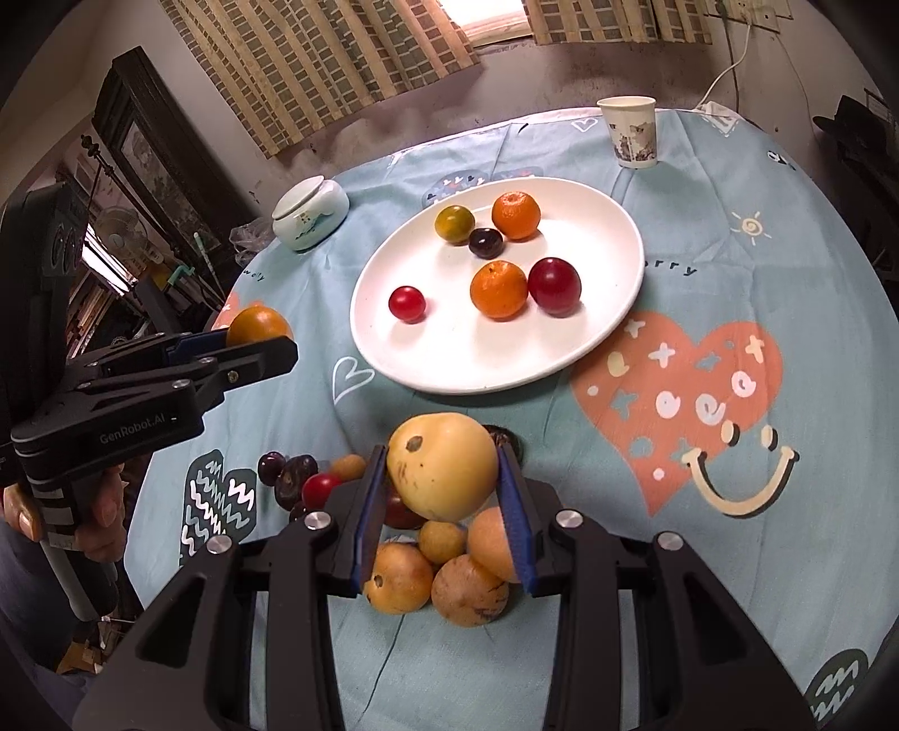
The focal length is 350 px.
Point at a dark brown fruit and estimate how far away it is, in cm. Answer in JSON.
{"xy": [301, 468], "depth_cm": 24.4}
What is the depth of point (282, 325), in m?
0.161
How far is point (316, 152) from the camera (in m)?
1.096
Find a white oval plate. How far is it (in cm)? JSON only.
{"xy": [457, 351], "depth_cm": 26.2}
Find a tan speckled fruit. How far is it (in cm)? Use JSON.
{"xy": [466, 595], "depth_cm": 14.3}
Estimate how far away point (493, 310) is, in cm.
25.0
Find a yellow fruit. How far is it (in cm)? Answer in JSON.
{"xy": [441, 457], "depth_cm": 9.9}
